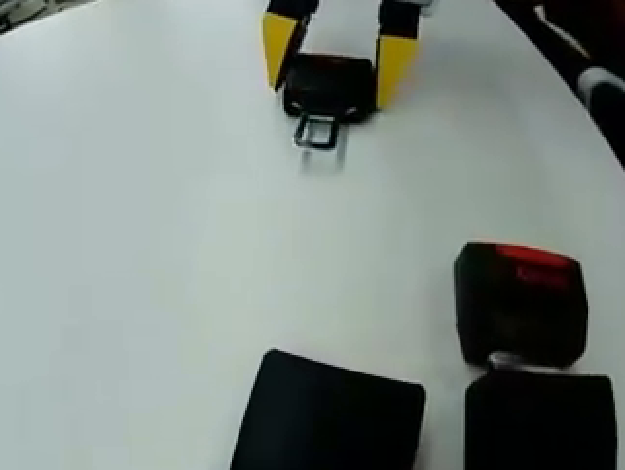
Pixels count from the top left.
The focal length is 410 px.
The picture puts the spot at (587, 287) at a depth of 16.9 centimetres.
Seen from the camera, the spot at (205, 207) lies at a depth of 19.2 centimetres.
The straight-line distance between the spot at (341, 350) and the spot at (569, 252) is 13.1 centimetres.
